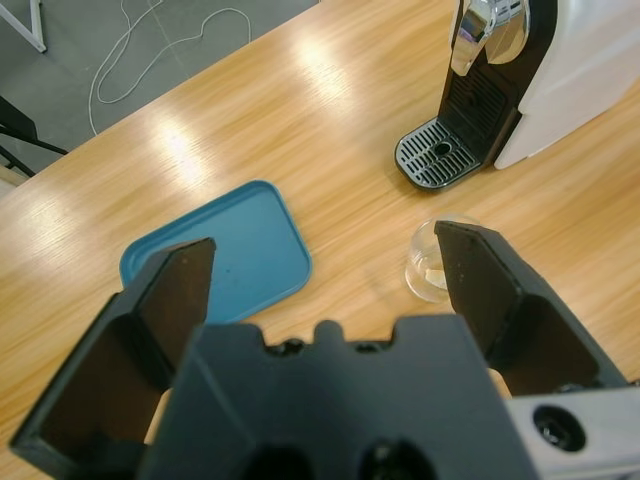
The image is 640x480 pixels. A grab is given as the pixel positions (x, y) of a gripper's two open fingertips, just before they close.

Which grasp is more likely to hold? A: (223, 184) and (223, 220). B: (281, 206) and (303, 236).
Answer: A

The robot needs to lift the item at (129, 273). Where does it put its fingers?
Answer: [[203, 197], [209, 224]]

